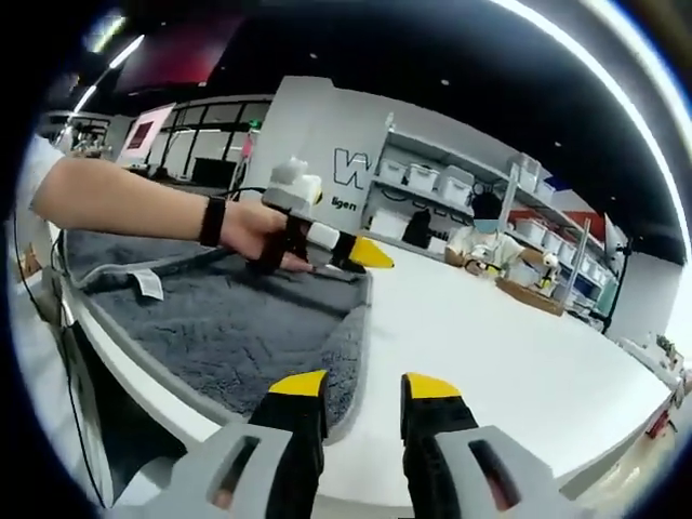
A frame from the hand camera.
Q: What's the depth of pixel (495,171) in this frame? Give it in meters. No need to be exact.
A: 2.02
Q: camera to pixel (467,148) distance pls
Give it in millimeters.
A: 2501
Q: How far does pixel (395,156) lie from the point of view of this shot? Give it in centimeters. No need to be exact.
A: 246
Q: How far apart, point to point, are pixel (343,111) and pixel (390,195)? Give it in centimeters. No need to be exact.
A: 128
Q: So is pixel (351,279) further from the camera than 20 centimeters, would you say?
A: Yes
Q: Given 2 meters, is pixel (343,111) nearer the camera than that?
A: No
